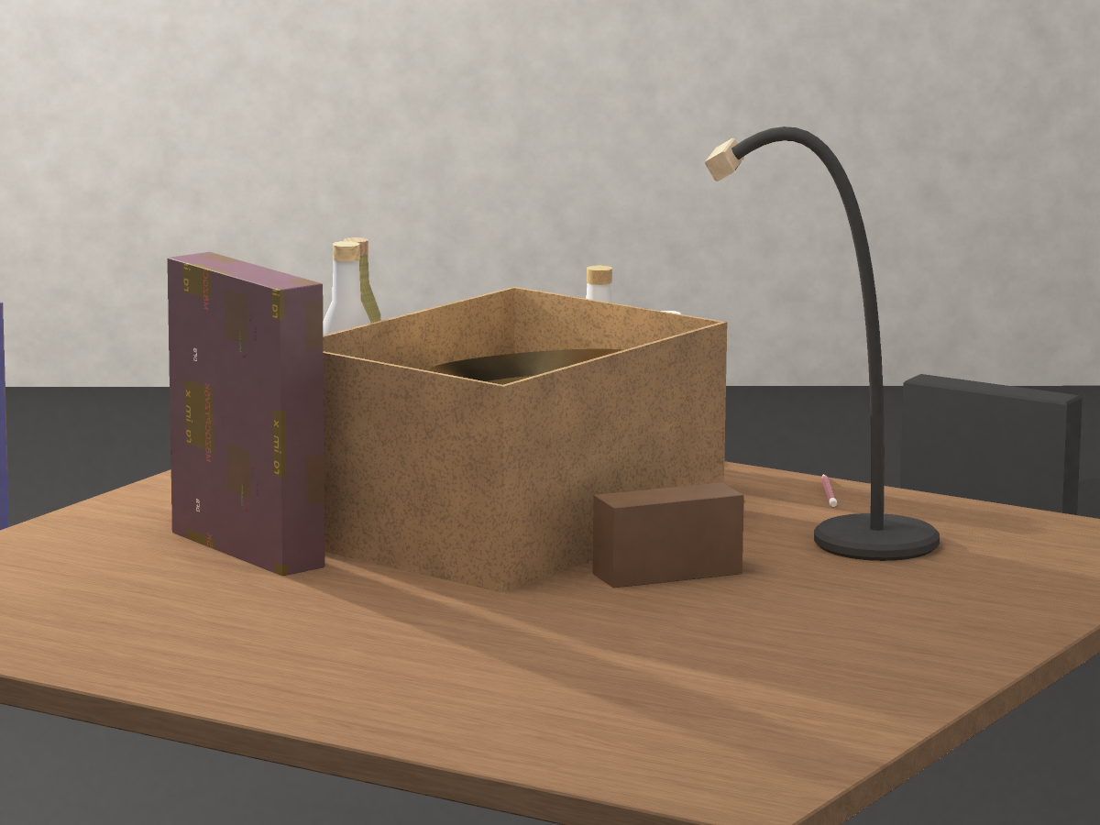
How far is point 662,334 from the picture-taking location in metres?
4.039

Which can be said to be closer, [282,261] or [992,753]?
[992,753]

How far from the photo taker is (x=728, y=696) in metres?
3.406

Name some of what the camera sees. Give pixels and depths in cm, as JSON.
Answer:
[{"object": "box", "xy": [247, 411], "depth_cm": 379.1}, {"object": "pencil", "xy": [829, 491], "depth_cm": 410.4}]

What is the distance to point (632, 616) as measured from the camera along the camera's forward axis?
365.4cm

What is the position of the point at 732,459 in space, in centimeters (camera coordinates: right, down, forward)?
(34.6, 8.9, 680.9)

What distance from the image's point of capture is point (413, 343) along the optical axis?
4.024 m

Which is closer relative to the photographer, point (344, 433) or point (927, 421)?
point (344, 433)

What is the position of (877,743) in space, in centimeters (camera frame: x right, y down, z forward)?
(29.8, 30.2, 327.5)

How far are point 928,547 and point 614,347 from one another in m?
0.451

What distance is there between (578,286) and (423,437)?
11.786 ft

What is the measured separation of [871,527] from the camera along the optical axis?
3.912 m

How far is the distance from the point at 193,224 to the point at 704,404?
343.5 cm

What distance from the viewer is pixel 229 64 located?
7.199 meters

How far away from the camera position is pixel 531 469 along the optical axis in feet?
12.264

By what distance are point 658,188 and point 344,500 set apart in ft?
11.546

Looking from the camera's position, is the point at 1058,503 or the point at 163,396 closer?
the point at 1058,503

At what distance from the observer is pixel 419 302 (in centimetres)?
733.0
